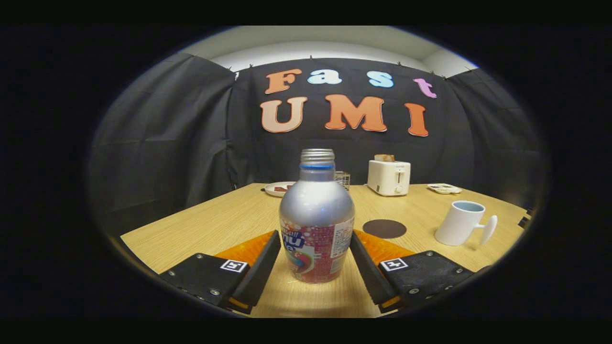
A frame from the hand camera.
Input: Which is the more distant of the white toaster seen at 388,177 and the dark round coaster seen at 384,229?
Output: the white toaster
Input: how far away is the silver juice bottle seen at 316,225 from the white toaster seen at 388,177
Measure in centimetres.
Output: about 47.2 centimetres
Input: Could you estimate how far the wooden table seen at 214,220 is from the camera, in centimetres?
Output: about 33.9 centimetres
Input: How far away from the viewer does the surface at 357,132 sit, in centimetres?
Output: about 77.8 centimetres
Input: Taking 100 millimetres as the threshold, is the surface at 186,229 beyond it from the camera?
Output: yes
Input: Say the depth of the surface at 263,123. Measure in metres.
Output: about 0.869 metres
